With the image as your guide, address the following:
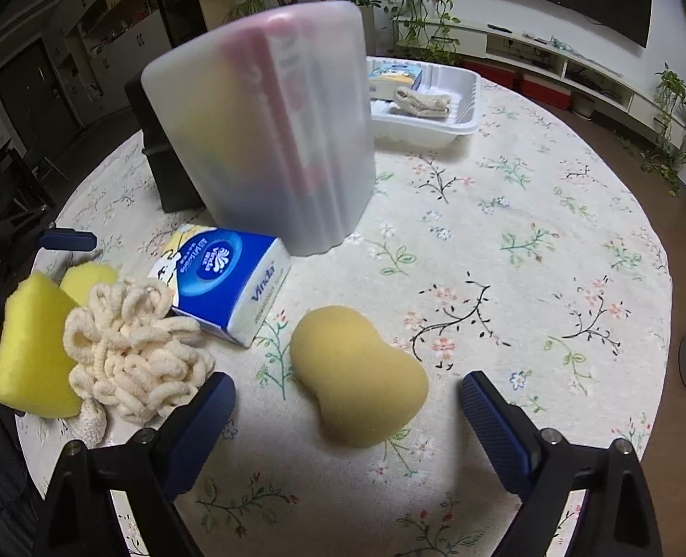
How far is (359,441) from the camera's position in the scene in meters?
0.10

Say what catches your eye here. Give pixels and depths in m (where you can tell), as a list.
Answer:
- translucent lidded container (274, 126): 0.104 m
- white tray (462, 117)
- tan peanut-shaped sponge (356, 373): 0.093 m
- scrubber (129, 344): 0.100 m
- blue tissue pack (221, 276): 0.128 m

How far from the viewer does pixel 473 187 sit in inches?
7.22

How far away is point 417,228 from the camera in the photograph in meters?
0.17

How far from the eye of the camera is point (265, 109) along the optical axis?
0.320 ft

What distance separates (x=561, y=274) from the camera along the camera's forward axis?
138 mm

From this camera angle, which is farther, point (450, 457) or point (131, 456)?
point (450, 457)

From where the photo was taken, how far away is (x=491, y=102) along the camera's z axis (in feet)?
0.88

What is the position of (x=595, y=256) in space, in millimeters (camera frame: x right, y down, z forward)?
(165, -17, 141)

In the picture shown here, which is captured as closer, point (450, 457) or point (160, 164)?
point (450, 457)

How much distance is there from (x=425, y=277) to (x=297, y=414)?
0.298 feet

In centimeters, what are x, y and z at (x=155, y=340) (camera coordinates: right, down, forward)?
(-8.1, 2.6, 10.7)

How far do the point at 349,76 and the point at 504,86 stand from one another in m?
1.92

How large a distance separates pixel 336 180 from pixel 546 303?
0.413 feet

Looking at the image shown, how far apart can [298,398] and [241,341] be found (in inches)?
1.43

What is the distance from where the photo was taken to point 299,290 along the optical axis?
0.15 m

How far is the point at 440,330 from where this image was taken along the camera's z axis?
130mm

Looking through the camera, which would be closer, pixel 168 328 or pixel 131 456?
pixel 131 456
